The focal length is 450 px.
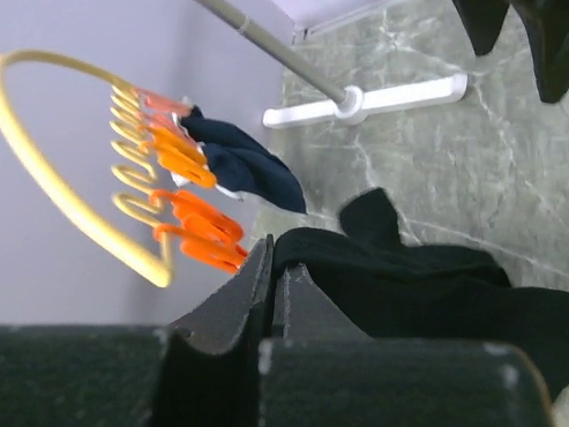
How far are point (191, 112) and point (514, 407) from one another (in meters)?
0.61

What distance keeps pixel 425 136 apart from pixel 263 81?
1.156ft

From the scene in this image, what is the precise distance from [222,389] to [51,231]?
56.6cm

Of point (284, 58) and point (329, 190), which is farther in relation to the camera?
point (329, 190)

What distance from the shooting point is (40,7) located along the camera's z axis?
55.1 centimetres

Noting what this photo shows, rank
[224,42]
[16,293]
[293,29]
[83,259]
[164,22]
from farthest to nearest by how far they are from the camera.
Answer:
1. [293,29]
2. [224,42]
3. [164,22]
4. [83,259]
5. [16,293]

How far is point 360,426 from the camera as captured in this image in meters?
0.03

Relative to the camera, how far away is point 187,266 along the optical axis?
2.257 ft

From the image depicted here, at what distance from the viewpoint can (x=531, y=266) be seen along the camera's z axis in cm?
47.6

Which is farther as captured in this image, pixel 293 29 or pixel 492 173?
pixel 293 29

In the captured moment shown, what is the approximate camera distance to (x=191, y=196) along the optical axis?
330mm

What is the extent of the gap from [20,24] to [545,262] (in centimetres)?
65.4

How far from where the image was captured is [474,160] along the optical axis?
0.56 metres

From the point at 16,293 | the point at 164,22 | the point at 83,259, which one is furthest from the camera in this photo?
the point at 164,22

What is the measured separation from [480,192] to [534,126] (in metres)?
0.10

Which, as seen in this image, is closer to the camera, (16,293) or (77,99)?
(16,293)

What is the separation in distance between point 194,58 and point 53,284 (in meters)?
0.40

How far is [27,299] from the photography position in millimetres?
522

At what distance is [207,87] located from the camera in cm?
73.7

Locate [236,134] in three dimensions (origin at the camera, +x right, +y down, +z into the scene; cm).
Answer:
(-6.9, -11.4, 65.1)

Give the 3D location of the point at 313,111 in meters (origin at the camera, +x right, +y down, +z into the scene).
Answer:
(0.049, -0.171, 0.750)

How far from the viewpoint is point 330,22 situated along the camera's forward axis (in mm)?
828

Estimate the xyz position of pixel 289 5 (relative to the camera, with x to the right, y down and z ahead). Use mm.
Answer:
(9, -408, 868)
